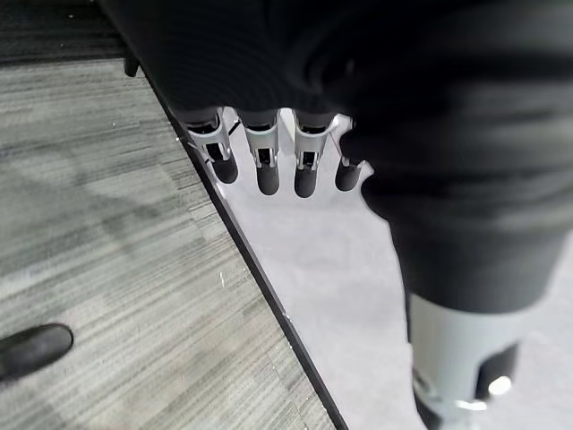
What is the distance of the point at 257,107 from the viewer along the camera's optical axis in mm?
84

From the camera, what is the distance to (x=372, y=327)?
1.768 ft

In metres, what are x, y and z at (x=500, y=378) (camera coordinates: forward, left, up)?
(0.062, -0.047, -0.033)

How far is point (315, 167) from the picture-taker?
0.168 m

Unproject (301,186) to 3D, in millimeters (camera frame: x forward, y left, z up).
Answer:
(189, -6, 30)

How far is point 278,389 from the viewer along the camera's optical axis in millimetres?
706

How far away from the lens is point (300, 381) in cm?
74.6

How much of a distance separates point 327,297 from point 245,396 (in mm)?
309

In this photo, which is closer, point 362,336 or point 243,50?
point 243,50

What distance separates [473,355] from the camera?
5.8 cm

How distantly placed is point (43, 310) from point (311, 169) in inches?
21.78

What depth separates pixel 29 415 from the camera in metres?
0.438

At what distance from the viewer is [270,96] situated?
0.077 metres

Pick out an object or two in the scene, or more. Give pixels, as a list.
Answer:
- black skirting strip [259, 278]

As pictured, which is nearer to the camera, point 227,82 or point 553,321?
point 227,82

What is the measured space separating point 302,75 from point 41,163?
2.082 ft

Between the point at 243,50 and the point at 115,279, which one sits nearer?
the point at 243,50

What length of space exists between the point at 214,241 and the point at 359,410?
539 mm
